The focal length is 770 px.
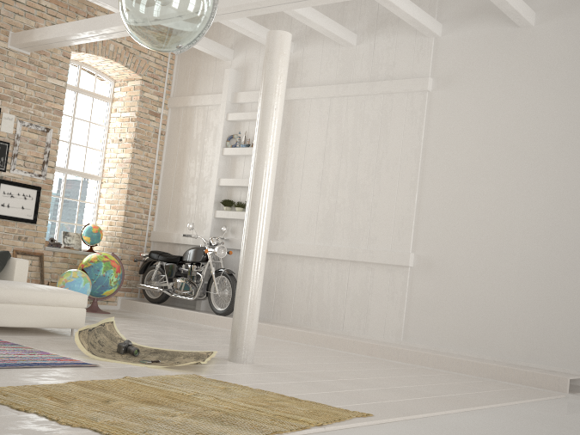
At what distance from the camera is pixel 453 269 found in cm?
950

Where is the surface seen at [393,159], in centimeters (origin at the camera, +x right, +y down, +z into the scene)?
(132, -75, 1014)

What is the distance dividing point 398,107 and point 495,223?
2.01 metres

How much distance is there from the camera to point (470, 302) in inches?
367

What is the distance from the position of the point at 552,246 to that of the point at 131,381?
5552 mm

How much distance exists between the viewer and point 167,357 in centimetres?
660

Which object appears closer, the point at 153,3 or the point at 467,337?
the point at 153,3

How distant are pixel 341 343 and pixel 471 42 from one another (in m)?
4.05

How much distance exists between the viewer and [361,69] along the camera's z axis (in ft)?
34.8

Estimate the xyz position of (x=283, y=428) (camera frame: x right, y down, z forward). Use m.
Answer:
(-0.04, 1.14, 4.17)

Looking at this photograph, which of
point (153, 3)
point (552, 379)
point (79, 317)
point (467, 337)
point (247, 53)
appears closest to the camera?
point (153, 3)

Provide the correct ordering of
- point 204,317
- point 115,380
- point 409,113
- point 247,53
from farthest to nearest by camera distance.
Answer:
point 247,53 → point 204,317 → point 409,113 → point 115,380

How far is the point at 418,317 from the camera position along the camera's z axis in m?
9.67

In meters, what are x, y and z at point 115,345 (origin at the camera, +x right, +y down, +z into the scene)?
(-1.57, 1.15, 6.79)

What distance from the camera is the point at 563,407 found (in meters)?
7.09

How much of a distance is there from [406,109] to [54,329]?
527cm

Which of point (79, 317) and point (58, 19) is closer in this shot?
point (79, 317)

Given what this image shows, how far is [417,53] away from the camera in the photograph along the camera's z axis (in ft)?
33.3

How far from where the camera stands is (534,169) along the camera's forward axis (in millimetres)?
9101

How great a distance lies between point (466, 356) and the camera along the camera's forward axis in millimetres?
9119

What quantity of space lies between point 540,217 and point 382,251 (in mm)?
1948

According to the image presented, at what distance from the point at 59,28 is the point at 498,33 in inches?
213

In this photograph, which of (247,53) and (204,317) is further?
(247,53)
